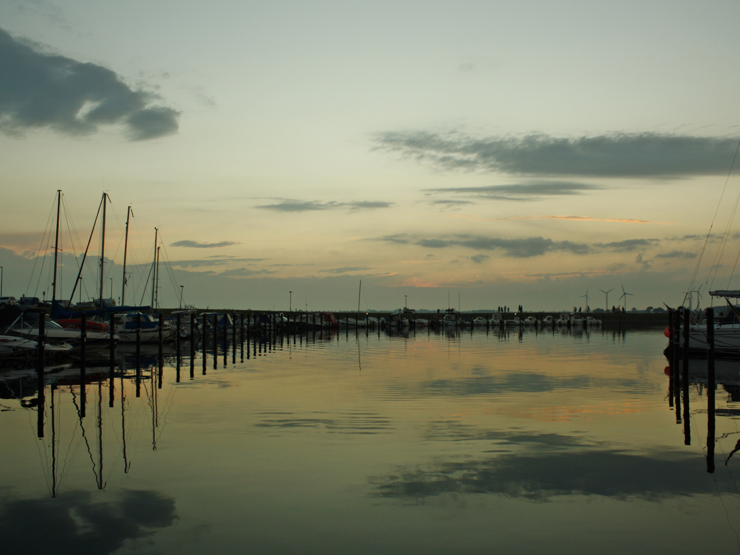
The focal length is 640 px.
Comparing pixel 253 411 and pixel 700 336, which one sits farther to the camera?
pixel 700 336

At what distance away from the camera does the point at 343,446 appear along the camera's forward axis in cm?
1651

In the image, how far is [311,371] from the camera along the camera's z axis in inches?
1458

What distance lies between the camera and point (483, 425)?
1952 centimetres

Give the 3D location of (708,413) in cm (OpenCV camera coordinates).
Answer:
(1067, 429, 2026)

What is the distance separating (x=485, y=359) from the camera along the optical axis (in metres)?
47.0

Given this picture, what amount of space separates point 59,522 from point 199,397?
14.9m

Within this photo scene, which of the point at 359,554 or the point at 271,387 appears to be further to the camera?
the point at 271,387

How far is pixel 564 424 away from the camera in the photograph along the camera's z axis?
19.8m

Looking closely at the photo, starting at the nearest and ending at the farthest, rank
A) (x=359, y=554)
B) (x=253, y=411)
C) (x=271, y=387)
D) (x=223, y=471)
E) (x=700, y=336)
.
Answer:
(x=359, y=554) < (x=223, y=471) < (x=253, y=411) < (x=271, y=387) < (x=700, y=336)

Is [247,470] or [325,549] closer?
[325,549]

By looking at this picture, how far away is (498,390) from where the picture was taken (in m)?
28.3

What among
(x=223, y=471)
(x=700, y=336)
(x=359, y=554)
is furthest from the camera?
(x=700, y=336)

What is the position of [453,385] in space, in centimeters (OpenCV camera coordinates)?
(392, 509, 3014)

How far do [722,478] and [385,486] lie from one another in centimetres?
739

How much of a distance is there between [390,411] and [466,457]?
7088mm

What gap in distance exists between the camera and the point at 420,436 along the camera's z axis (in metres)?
17.8

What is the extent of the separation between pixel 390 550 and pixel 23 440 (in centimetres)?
1197

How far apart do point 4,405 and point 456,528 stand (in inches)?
729

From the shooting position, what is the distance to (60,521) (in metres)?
10.9

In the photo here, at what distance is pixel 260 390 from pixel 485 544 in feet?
62.6

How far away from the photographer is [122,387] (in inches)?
1085

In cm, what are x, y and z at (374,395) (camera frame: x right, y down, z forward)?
(20, 489, 2645)
